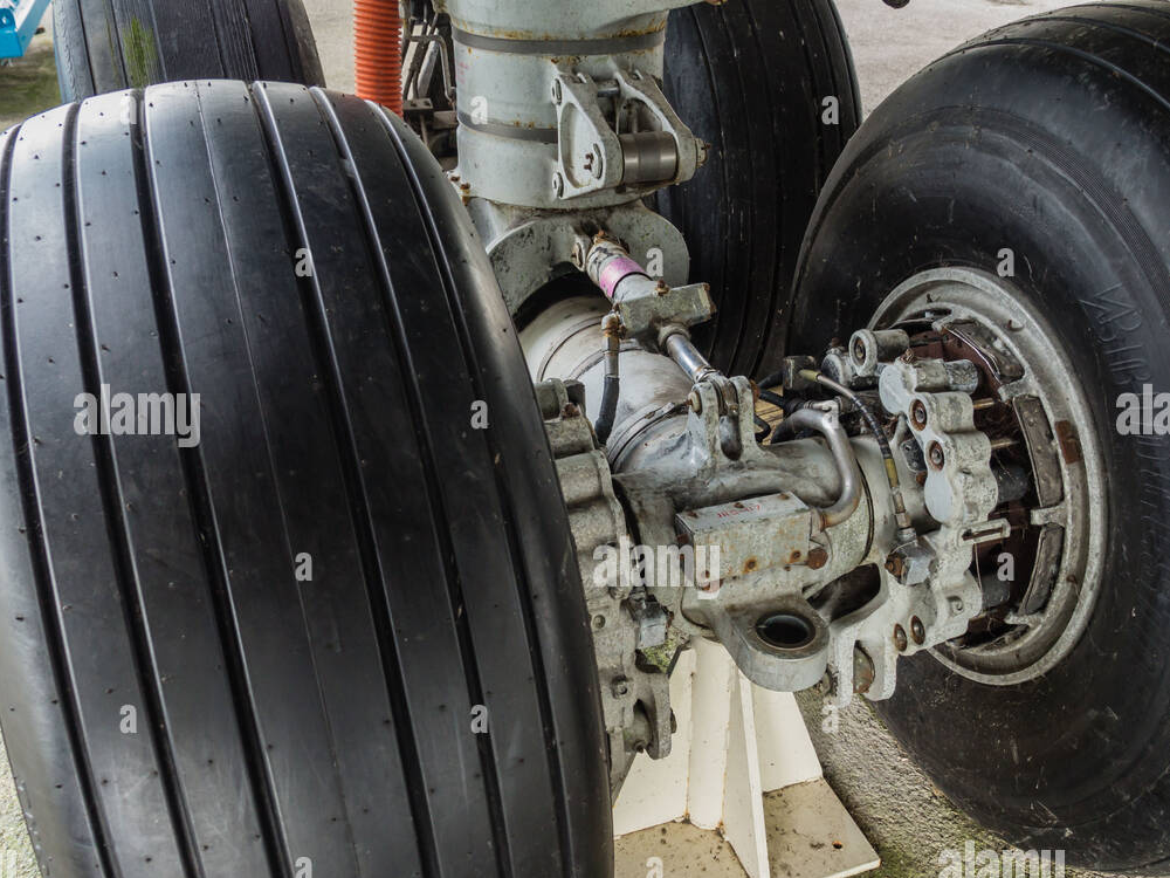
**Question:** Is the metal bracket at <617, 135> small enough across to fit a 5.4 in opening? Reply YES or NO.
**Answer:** NO

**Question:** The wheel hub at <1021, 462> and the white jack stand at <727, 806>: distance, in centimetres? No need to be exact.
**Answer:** 63 cm

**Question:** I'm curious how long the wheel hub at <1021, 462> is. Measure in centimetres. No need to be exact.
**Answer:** 46 cm

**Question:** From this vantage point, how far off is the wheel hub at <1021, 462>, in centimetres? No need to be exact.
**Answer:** 162 cm

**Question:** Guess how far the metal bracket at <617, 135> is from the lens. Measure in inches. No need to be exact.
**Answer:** 71 in

